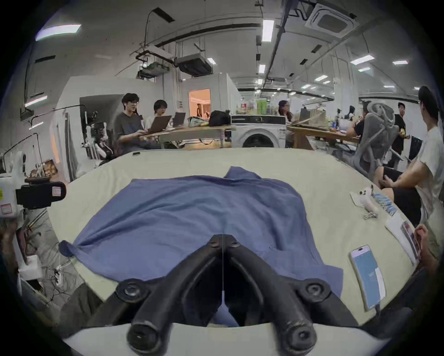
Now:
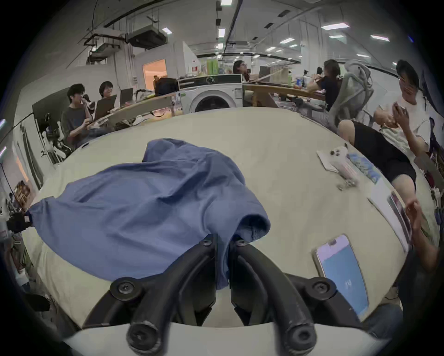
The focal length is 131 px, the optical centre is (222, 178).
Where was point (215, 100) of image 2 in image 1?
[260, 137]
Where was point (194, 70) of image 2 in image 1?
[242, 106]
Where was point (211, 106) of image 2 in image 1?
[255, 142]
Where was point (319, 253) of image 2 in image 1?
[352, 254]
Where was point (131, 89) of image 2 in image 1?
[184, 113]
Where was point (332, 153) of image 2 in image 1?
[361, 193]
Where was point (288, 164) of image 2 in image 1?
[330, 201]
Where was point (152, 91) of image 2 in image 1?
[205, 120]
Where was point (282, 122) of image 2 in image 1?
[322, 166]
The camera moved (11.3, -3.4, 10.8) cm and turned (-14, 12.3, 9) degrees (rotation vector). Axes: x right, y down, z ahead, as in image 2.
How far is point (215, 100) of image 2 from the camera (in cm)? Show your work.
Same point in image 1: (260, 137)
Lens distortion: too large to triangulate
Estimated depth ≈ 113.0 cm
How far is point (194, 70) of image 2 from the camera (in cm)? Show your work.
Same point in image 1: (242, 106)
Lens distortion: too large to triangulate
Estimated depth ≈ 118.4 cm
